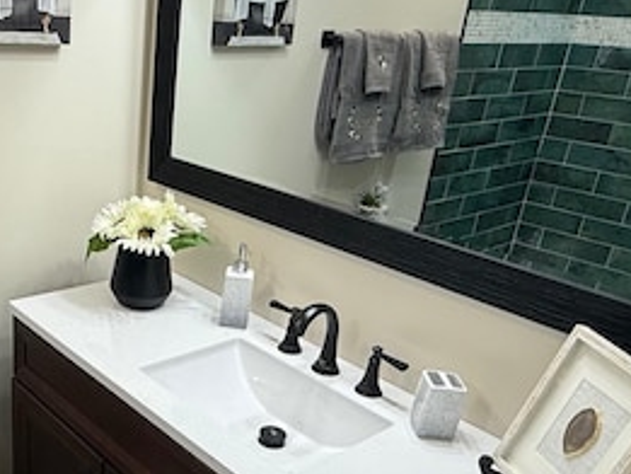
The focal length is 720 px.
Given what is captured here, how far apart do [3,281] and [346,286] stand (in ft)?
2.81

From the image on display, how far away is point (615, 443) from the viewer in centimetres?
108

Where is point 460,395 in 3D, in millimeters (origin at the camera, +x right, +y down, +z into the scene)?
(239, 280, 1319)

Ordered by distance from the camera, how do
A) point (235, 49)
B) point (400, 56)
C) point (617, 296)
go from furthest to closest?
point (235, 49) → point (400, 56) → point (617, 296)

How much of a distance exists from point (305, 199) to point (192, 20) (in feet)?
1.80

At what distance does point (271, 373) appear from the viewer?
1.56m

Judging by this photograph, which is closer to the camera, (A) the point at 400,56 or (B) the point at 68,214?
(A) the point at 400,56

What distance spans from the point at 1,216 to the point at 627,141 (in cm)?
128

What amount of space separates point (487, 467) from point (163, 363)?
2.09 feet

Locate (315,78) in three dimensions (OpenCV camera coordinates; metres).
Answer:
(-0.02, -0.33, 1.62)

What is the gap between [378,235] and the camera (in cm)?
149

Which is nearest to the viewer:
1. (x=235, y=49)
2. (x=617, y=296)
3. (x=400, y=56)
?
(x=617, y=296)

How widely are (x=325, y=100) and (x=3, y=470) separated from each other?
133 centimetres

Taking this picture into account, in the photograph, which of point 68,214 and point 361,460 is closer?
point 361,460

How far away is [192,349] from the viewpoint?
1530 millimetres

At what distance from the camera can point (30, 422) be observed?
158 cm

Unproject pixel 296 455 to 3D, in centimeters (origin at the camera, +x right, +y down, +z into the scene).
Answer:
(-4, 41, 133)

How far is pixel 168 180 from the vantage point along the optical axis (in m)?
1.89

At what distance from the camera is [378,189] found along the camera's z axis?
1.51 metres

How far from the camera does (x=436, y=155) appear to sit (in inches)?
57.1

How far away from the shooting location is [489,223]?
1373 millimetres

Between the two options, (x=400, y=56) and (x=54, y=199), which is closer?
(x=400, y=56)

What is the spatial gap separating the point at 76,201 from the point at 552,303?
115cm
